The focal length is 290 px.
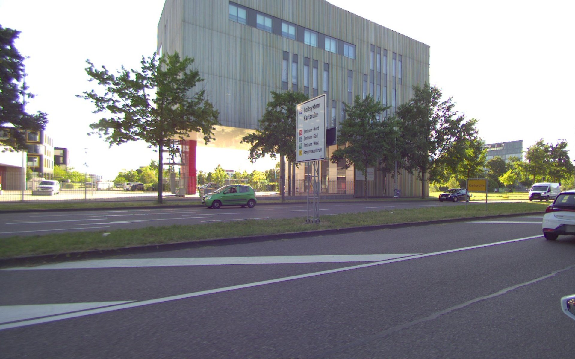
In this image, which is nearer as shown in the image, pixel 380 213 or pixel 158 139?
pixel 380 213

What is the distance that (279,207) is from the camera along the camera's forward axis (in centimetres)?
1732

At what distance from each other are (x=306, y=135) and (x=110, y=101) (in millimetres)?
17640

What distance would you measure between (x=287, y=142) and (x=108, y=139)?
12816mm

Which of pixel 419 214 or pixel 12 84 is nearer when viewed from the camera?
pixel 419 214

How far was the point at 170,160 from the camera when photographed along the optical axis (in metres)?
38.5

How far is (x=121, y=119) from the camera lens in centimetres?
1869

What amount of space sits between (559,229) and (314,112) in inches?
280

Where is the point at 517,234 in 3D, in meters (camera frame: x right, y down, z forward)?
(6.77, 1.50, 8.77)

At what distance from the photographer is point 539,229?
763 cm

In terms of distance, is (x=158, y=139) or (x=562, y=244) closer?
(x=562, y=244)

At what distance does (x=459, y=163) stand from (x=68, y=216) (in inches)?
1602

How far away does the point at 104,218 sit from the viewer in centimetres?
1119

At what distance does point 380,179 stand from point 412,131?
903 centimetres

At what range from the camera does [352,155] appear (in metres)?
29.4

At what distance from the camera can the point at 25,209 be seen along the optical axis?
15.6 m

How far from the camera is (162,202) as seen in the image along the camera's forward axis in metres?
19.5

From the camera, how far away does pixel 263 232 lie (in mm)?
7370

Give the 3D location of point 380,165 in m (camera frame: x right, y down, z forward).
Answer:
(11.09, -1.94, 35.98)

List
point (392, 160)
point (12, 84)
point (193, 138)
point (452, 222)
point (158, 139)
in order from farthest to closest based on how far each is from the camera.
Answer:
point (193, 138)
point (392, 160)
point (158, 139)
point (12, 84)
point (452, 222)

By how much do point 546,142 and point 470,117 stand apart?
36.0m

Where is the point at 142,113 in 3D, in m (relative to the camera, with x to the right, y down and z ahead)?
(-9.12, -4.08, 18.26)

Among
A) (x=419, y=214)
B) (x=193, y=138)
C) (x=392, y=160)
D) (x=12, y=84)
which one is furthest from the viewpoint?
(x=193, y=138)
